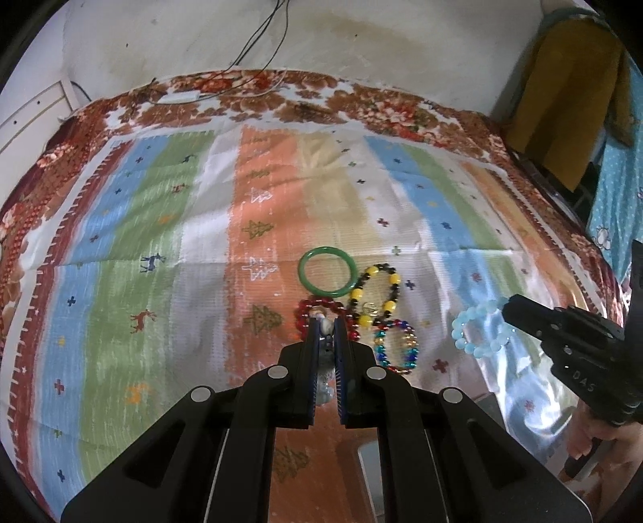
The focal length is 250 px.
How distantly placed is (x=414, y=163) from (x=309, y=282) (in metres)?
0.47

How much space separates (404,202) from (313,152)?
221 millimetres

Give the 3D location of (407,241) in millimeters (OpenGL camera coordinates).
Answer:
(127, 38, -370)

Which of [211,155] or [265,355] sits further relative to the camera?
[211,155]

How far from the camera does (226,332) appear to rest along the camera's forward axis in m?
0.23

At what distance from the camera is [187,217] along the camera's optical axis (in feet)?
1.03

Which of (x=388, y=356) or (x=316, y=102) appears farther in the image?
(x=316, y=102)

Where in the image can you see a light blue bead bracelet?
[480,328]

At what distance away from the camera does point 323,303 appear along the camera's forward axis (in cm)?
28.1

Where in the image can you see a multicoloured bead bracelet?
(395,348)

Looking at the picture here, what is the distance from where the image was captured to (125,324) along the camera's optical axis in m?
0.20

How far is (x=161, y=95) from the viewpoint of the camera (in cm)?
55.0

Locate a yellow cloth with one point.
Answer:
(563, 105)

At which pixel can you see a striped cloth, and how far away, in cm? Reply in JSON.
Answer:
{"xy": [160, 241], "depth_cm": 27.9}

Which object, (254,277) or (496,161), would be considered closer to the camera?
(254,277)

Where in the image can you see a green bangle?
[327,271]

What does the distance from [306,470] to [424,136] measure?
92.2 centimetres

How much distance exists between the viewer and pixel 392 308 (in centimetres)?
29.0

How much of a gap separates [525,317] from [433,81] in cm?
113.8

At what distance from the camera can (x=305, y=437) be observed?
0.19 metres

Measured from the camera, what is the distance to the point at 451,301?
0.32 metres

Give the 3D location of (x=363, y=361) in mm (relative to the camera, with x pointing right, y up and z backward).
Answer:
(14, -36, -86)
